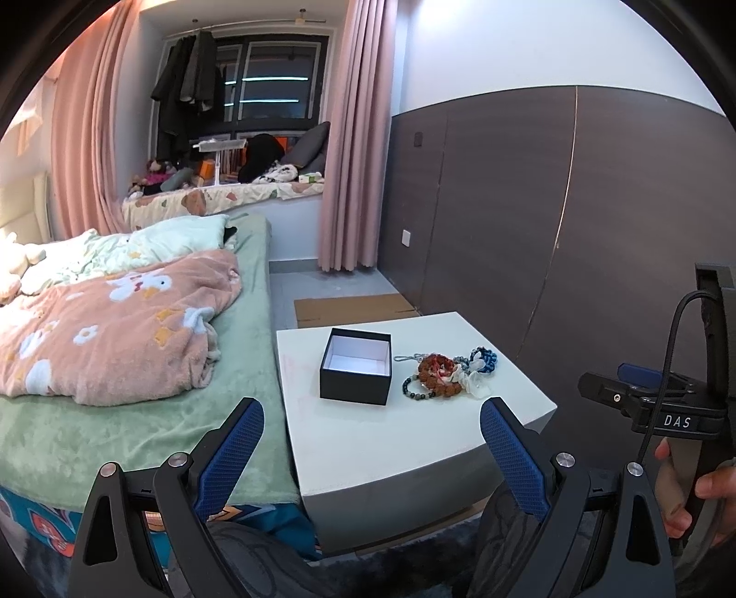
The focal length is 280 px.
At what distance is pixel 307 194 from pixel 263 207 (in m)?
0.307

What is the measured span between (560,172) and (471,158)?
0.475 metres

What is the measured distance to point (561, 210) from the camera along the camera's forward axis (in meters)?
0.671

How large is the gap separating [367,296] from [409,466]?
1492 mm

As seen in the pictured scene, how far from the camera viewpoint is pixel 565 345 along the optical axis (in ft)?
2.363

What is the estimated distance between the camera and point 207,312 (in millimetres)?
512

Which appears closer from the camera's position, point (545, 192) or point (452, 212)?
point (545, 192)

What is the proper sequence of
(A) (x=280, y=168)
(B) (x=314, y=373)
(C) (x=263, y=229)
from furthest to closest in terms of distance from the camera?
(A) (x=280, y=168)
(C) (x=263, y=229)
(B) (x=314, y=373)

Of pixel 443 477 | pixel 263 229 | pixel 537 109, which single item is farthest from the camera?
pixel 263 229

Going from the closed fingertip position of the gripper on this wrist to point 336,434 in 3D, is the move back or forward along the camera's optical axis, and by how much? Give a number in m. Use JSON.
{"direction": "forward", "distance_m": 0.234}

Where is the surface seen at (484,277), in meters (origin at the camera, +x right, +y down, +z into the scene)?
(0.459, -0.172, 1.071)

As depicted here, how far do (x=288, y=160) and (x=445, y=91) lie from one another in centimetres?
129.9

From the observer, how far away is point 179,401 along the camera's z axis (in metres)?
0.364

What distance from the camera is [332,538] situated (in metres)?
0.389

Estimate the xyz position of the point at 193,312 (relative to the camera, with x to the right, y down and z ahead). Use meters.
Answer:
(-0.340, -0.016, 0.470)

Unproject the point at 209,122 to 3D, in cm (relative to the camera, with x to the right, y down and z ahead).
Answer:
(-152.9, -187.8, 187.1)

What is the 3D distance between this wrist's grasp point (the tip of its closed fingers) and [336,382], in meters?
0.285

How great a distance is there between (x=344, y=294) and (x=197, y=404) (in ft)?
4.697

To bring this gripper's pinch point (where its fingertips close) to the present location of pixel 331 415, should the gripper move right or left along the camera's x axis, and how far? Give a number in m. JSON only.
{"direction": "left", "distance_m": 0.056}

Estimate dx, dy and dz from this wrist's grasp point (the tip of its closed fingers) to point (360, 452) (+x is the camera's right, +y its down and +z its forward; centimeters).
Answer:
(-1.2, 13.7, 21.1)

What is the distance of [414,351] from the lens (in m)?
0.554

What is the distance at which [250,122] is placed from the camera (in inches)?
79.77

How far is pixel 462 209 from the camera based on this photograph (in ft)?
3.749

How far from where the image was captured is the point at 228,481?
7.8cm

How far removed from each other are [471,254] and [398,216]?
30.21 inches

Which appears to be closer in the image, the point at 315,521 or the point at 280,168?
the point at 315,521
